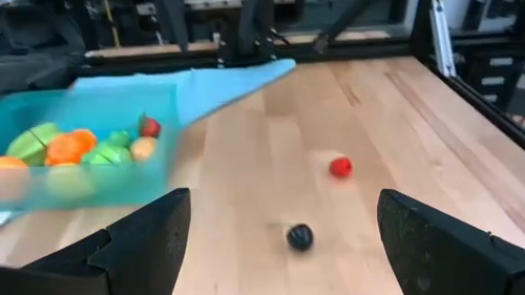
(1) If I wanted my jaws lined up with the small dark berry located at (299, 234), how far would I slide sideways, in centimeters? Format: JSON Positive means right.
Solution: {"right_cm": 3.3}
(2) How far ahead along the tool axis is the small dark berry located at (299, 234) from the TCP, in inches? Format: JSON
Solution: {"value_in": 6.8}
